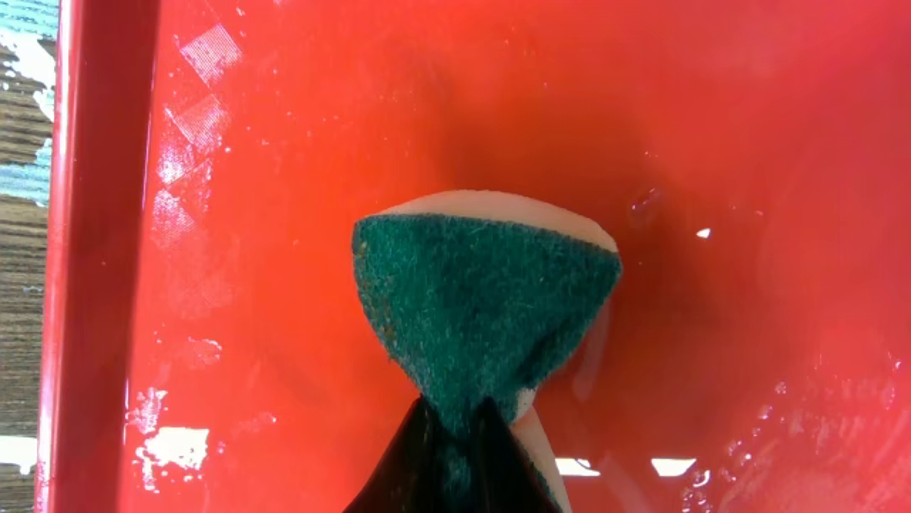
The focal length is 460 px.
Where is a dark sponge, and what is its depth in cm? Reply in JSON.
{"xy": [486, 291], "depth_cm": 8.2}
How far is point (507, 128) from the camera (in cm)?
14.3
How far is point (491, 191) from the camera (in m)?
0.145
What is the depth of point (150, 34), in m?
0.115
